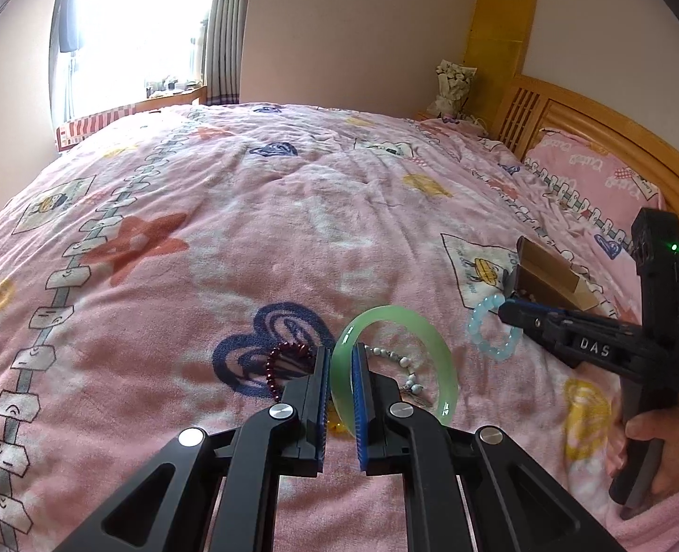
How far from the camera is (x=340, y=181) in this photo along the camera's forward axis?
1.789 feet

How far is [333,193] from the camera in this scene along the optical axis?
50.7 cm

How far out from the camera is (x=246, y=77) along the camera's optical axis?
4.817 ft

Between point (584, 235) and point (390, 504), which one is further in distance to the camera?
point (584, 235)

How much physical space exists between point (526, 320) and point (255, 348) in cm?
23.8

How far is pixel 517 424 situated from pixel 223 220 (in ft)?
1.503

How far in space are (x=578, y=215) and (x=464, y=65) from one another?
1541 millimetres

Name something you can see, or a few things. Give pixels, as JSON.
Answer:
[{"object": "translucent green jade bangle", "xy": [438, 363]}, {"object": "pale-blue beaded bracelet", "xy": [492, 328]}]

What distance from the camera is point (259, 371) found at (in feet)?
0.803

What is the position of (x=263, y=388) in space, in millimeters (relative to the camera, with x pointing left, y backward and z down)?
(67, -234, 98)

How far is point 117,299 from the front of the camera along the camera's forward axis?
256 mm

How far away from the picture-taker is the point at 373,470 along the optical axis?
0.214 feet

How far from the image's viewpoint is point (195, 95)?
155.4cm

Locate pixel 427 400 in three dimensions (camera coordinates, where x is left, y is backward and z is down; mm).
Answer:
(-85, -252, 119)

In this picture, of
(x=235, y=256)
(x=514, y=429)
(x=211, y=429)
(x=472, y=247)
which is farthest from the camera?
(x=472, y=247)

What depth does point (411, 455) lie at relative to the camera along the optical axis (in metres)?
0.062

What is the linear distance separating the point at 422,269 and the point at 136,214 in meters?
0.444

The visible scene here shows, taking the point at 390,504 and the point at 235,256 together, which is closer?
the point at 390,504
